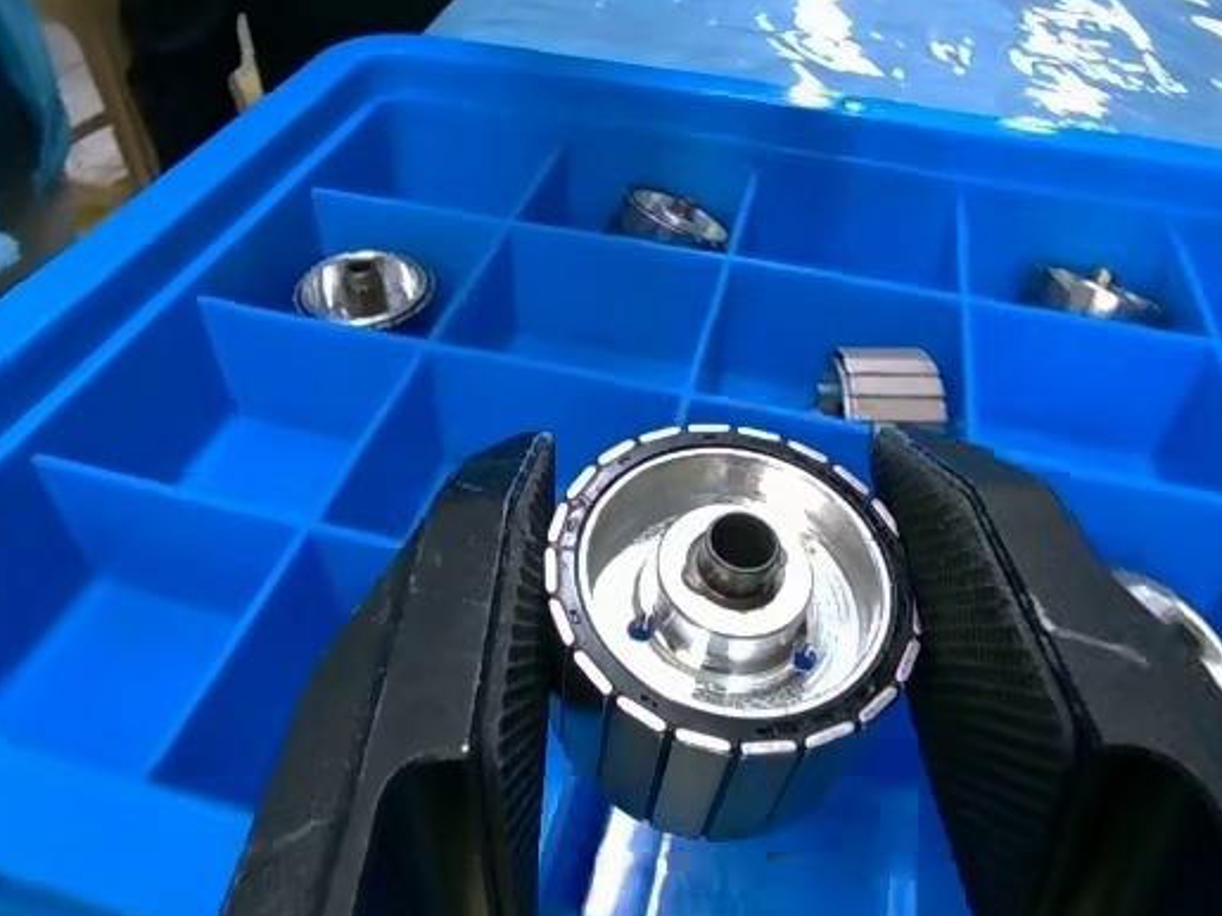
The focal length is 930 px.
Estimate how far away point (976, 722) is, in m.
0.07
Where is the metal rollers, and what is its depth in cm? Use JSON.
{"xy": [727, 625], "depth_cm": 7.7}
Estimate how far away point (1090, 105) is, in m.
0.36
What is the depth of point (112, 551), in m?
0.16
